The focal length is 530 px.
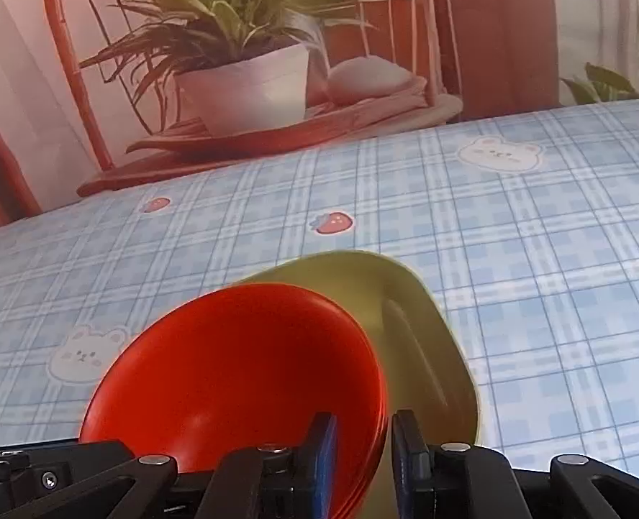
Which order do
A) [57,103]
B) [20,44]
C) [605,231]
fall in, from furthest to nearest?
1. [57,103]
2. [20,44]
3. [605,231]

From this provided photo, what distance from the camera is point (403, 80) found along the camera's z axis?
0.553 metres

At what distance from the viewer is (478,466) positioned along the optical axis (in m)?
0.085

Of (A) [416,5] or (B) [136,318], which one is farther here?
(A) [416,5]

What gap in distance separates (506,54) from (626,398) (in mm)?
426

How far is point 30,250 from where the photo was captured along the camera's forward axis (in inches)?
19.17

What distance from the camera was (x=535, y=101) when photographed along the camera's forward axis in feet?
1.832

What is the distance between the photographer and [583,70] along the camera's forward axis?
52.2cm

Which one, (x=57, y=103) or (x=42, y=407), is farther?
(x=57, y=103)

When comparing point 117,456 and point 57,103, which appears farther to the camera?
point 57,103

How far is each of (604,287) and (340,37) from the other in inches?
14.79

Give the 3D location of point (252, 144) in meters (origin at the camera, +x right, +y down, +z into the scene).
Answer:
(-0.075, -0.129, 0.596)

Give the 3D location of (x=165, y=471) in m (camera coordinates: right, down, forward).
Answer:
(-0.027, 0.036, 0.085)

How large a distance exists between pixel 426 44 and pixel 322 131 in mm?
147

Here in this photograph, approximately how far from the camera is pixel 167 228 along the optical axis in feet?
1.425

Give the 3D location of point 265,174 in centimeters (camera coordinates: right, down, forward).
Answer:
(-4.7, -7.4, 46.3)

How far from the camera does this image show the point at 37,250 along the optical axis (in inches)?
18.95

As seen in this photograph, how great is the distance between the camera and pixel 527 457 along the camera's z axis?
210 mm

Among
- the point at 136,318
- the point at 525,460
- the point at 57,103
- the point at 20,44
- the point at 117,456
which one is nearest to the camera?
the point at 117,456

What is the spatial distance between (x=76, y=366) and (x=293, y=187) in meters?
0.214

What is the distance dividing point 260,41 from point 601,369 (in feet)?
1.462

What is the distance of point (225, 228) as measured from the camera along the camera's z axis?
408 mm

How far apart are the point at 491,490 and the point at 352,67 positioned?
523 mm
